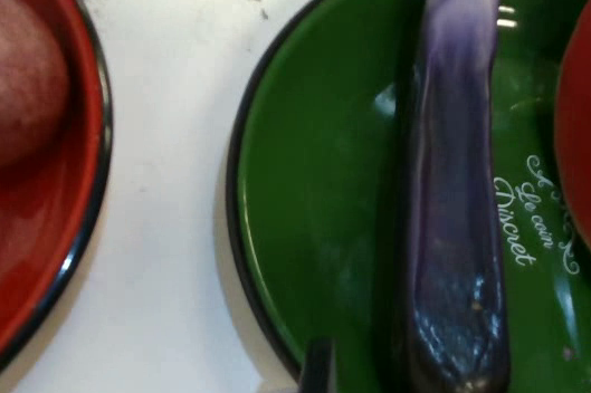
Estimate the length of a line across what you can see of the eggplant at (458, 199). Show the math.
Real size ≈ 3.4 cm
Opposite edges: (400, 199), (495, 199)
Apparent size = 495 − 400 = 95 px
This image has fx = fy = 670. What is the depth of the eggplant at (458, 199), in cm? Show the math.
Distance from the camera = focal length × real size / apparent size = 670 × 3.4 / 95 = 24.0 cm
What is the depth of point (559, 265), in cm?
27.9
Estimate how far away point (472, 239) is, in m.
0.238
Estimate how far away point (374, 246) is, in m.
0.269
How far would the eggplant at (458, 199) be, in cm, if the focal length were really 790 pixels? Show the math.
Distance from the camera = focal length × real size / apparent size = 790 × 3.4 / 95 = 28.3 cm
